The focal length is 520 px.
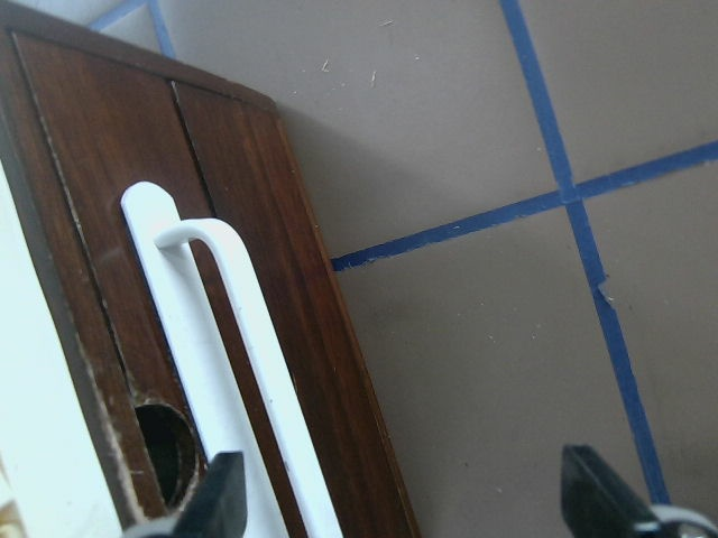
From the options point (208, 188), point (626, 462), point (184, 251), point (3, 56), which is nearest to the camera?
point (3, 56)

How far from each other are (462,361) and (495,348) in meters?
0.02

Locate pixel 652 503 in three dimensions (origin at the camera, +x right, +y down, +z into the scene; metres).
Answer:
(0.171, 0.142, 0.307)

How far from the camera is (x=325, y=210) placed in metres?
0.36

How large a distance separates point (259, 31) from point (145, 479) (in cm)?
30.0

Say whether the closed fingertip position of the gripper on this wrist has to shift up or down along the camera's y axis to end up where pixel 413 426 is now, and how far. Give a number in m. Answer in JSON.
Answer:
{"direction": "down", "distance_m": 0.050}

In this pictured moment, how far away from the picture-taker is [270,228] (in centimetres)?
29.8

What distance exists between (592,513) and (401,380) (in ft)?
0.76

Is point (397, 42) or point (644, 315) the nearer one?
point (644, 315)

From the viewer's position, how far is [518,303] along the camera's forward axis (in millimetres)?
321

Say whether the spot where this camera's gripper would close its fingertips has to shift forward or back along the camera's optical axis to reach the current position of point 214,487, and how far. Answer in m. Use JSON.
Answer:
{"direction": "back", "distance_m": 0.037}

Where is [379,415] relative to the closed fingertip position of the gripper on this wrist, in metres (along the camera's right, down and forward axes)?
(-0.001, 0.043, 0.196)

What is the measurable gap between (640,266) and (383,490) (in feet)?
0.68

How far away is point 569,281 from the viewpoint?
12.15 inches

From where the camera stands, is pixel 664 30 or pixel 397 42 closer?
pixel 664 30

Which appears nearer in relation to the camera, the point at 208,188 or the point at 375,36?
the point at 208,188

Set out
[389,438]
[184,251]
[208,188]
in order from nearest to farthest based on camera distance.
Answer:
[184,251] < [208,188] < [389,438]

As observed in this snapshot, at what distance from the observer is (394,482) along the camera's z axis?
1.132ft

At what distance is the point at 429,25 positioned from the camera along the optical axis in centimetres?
31.9

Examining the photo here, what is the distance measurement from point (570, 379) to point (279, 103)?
26.4 cm

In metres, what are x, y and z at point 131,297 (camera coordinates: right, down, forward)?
(-0.087, 0.012, 0.193)

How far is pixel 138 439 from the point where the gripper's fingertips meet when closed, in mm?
90

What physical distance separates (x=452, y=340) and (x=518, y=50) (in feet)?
0.59

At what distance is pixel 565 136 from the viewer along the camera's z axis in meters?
0.30

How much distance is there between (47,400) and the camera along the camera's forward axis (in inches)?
6.27

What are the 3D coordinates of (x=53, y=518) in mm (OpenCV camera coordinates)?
(-92, 74, 151)

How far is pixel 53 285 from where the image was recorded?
17.0 centimetres
